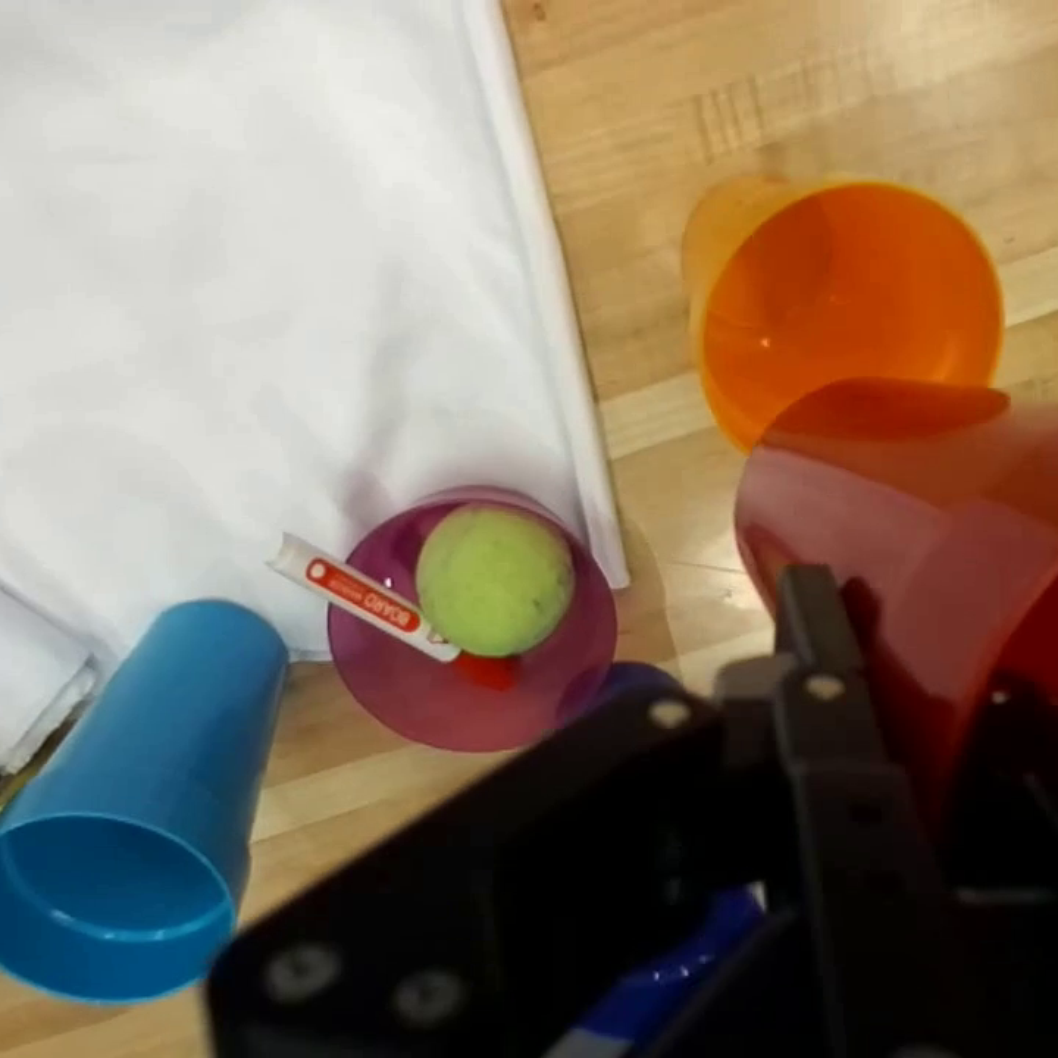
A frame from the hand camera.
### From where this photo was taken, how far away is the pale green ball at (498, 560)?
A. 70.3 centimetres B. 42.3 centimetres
B

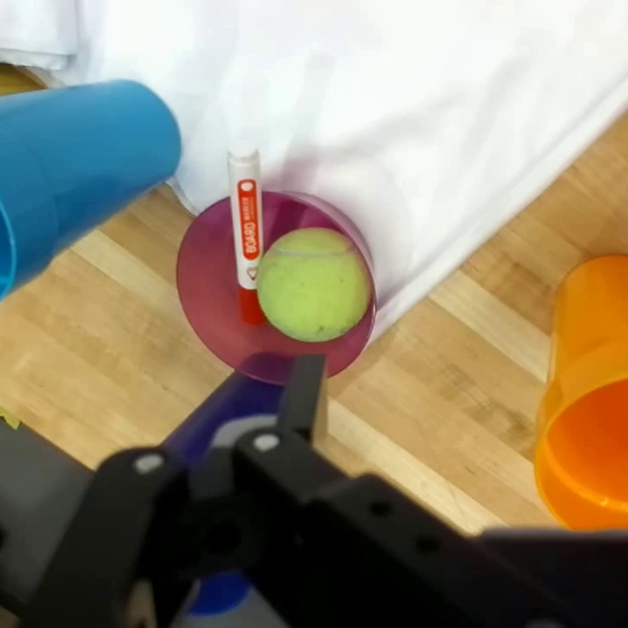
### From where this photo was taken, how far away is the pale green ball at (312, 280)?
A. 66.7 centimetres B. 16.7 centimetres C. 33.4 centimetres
C

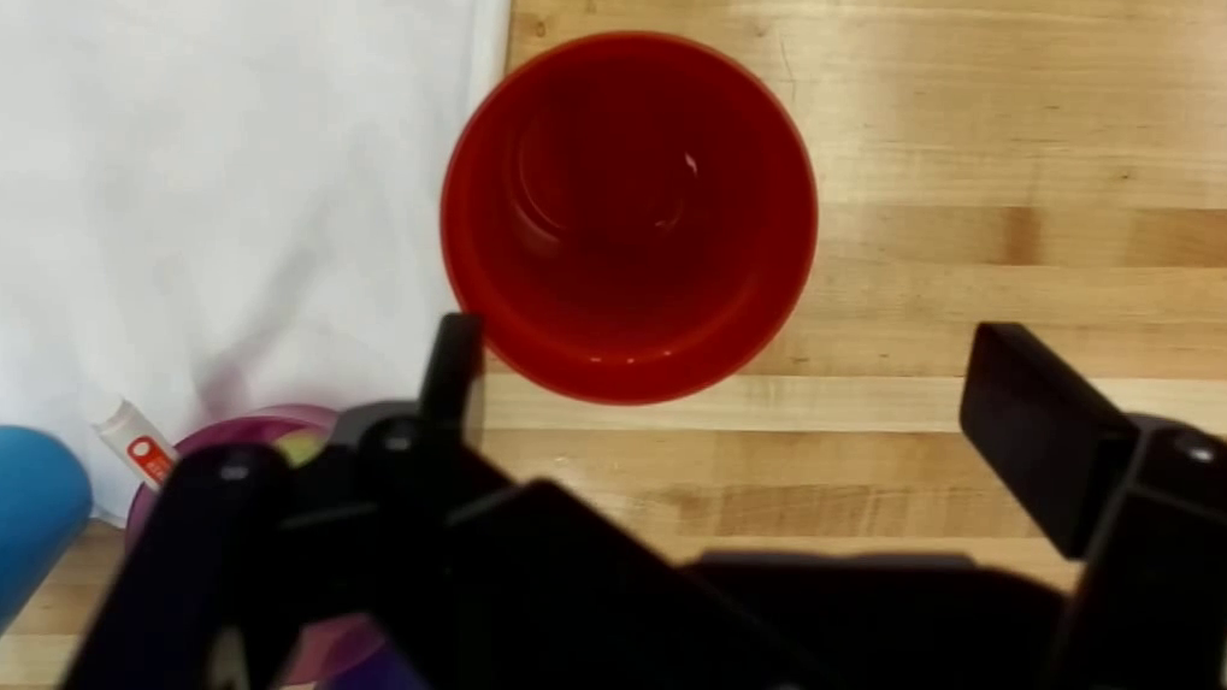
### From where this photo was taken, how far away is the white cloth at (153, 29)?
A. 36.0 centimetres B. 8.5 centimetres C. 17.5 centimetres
A

